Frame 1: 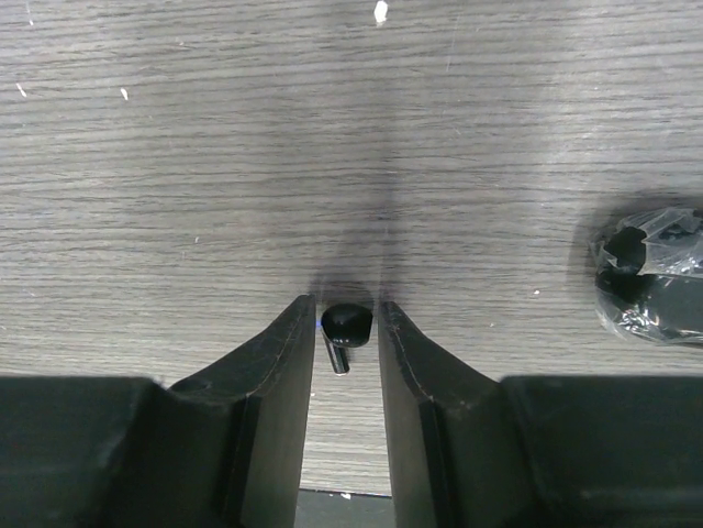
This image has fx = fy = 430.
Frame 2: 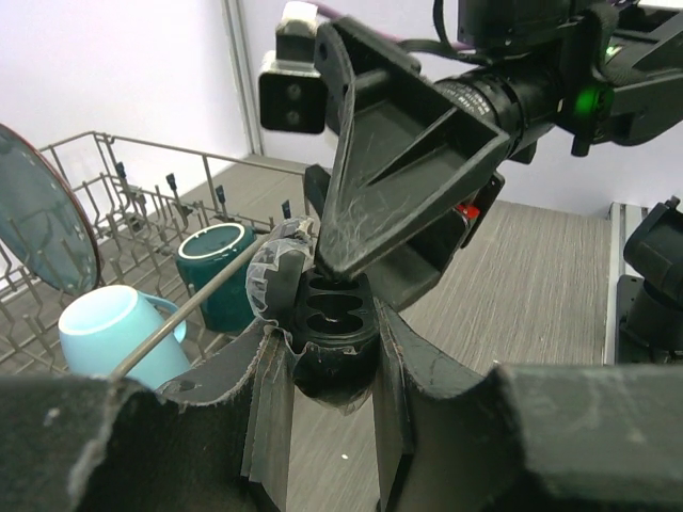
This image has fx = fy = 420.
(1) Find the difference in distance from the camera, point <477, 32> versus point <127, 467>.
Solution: 173 millimeters.
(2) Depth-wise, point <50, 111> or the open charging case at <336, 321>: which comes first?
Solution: The open charging case at <336, 321>.
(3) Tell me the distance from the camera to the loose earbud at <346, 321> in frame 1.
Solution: 147 millimeters.
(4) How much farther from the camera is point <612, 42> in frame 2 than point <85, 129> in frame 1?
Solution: 99 millimeters.
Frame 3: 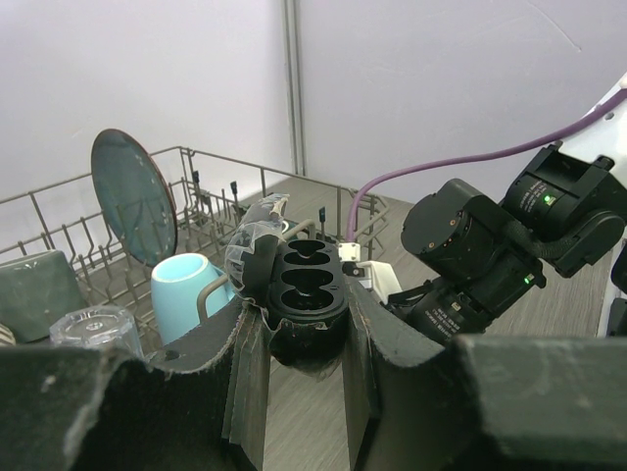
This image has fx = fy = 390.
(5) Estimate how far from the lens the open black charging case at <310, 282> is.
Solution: 123 millimeters.
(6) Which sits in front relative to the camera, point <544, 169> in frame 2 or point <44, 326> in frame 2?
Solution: Point <44, 326> in frame 2.
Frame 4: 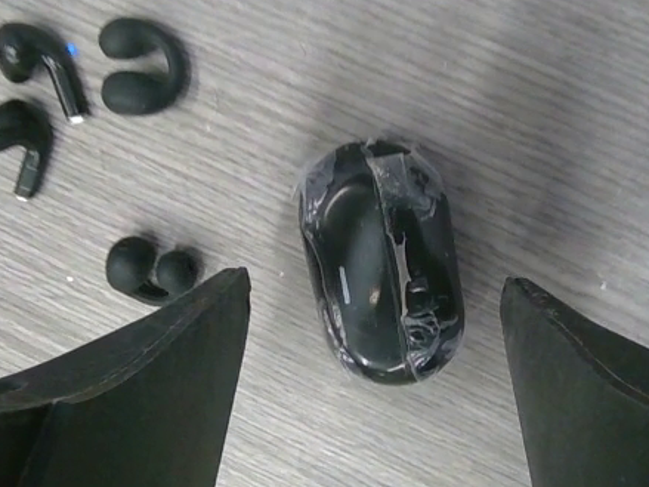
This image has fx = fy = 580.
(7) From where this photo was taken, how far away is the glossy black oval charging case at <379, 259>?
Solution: 124 millimeters.
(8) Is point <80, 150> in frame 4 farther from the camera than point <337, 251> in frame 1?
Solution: Yep.
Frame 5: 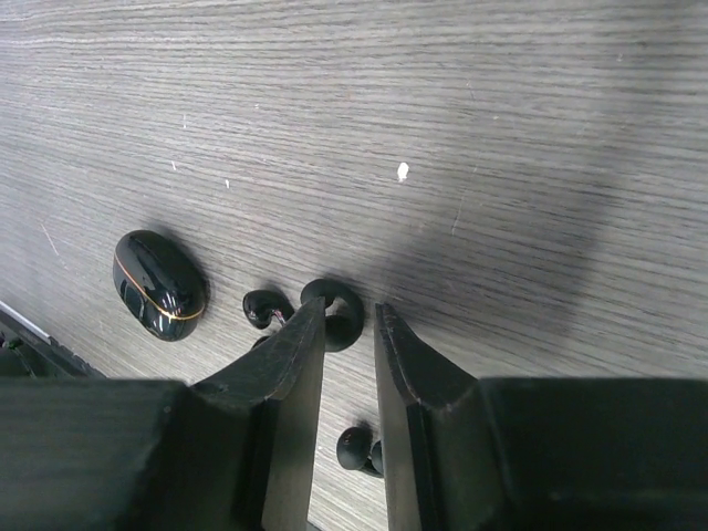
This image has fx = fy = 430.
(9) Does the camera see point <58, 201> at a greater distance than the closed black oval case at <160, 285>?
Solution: Yep.
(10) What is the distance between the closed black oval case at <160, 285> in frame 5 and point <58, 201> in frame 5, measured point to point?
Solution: 134 millimeters.
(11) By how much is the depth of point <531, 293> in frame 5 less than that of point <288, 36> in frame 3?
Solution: 782 millimeters.
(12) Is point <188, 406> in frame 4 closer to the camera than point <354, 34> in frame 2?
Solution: Yep.
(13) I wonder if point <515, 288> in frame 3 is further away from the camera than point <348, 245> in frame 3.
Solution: Nope.
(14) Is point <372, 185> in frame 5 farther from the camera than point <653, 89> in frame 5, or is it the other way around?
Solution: Point <372, 185> in frame 5.
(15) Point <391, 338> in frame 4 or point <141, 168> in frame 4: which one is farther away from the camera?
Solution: Point <141, 168> in frame 4.
